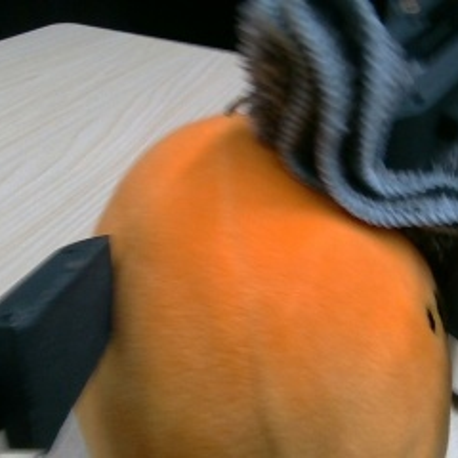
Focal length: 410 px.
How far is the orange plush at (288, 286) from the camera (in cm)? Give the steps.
Actual size ≈ 6.6 cm
Opposite edges: (117, 286), (434, 286)
Size in pixels = 434 − 117 = 317 px
Distance from the camera = focal length × actual size ÷ size in pixels = 410 × 6.6 ÷ 317 = 8.5 cm
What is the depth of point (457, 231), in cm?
9.2
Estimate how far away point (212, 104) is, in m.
0.385
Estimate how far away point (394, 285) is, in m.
0.089
